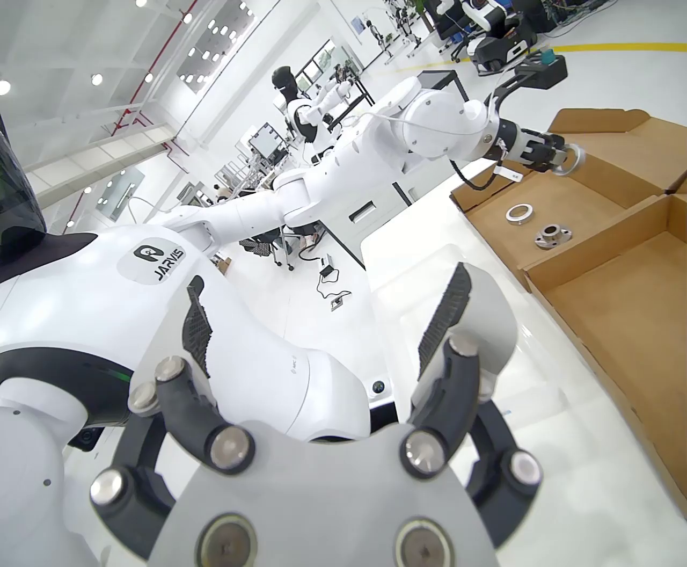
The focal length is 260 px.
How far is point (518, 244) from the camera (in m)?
0.489
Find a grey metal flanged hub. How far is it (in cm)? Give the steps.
Location: (550, 237)
Endpoints: (536, 244), (567, 228)
Apparent span = √((567 − 536)² + (244 − 228)²) = 35 px
Actual span ≈ 5.8 cm
Distance = focal length × actual span / apparent span = 260 × 5.8 / 35 = 43.1 cm
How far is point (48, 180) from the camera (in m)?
3.498
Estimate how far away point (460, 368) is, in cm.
6.9
